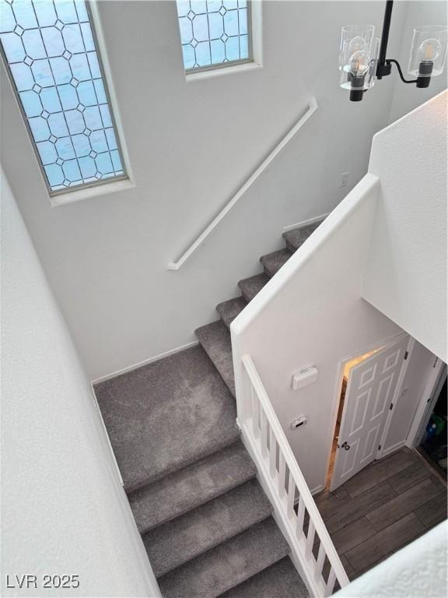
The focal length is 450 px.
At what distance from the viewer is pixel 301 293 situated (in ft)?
11.2

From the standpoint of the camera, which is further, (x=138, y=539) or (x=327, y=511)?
(x=327, y=511)

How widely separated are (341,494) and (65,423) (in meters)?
4.96

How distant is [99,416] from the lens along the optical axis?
12.9 feet

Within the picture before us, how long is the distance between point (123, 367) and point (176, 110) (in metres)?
2.54

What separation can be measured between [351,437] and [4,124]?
4.46 m

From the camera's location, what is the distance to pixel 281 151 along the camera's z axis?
13.8 feet

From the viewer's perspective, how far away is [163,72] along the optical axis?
3.42 metres

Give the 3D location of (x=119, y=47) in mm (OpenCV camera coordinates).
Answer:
(-742, -1784, 3195)

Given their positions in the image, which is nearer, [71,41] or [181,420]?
[71,41]

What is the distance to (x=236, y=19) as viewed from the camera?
12.1ft

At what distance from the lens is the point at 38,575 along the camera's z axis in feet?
2.10

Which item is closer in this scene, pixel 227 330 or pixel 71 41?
pixel 71 41

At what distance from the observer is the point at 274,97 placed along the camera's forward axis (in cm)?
397

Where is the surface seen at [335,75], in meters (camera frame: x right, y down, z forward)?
(1.03, -2.05, 4.14)

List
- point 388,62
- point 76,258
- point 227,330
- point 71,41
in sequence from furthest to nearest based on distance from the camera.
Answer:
point 227,330, point 76,258, point 71,41, point 388,62

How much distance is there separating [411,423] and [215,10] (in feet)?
16.4

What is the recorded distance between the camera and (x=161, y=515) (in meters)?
3.71

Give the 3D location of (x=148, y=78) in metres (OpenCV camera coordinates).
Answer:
(-0.57, -1.66, 3.38)

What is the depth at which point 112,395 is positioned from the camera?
14.7 ft

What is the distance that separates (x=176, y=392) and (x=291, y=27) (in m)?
3.42

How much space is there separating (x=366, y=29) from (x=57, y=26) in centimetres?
207

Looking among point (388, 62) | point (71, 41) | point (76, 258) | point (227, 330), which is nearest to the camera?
point (388, 62)
